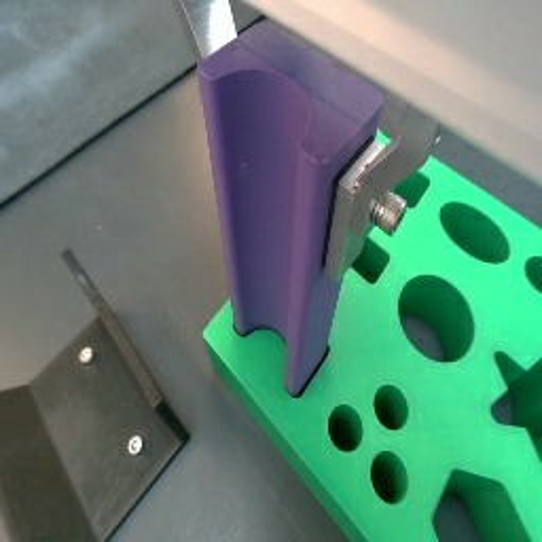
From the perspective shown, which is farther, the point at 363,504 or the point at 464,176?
the point at 464,176

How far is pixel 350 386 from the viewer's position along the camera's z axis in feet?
0.709

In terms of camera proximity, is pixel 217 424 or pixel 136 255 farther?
pixel 136 255

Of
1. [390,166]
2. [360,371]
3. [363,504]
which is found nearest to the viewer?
[390,166]

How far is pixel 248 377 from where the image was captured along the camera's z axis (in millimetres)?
221

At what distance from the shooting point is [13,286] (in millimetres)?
314

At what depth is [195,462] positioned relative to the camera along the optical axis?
24.6cm

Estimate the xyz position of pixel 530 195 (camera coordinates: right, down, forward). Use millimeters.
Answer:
(276, -59, 341)

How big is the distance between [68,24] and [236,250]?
1.168 feet

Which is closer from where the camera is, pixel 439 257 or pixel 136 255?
pixel 439 257

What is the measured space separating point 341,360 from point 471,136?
169 mm

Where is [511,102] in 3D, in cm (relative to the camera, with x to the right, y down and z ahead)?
(4.6, -2.4, 6.1)

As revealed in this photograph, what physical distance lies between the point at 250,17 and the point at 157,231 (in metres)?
0.305

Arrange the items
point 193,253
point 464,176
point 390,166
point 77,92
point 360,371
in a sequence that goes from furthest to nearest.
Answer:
1. point 77,92
2. point 464,176
3. point 193,253
4. point 360,371
5. point 390,166

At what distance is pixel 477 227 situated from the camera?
0.280m

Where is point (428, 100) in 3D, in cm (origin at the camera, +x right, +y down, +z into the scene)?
(3.5, -2.8, 7.1)

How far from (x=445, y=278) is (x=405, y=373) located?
69 millimetres

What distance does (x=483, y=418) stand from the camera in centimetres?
20.5

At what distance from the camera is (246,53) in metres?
0.125

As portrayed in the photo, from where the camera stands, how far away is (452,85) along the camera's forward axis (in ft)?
0.218

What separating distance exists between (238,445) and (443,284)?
7.12 inches

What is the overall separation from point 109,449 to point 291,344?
166mm

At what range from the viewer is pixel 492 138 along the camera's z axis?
0.215 ft
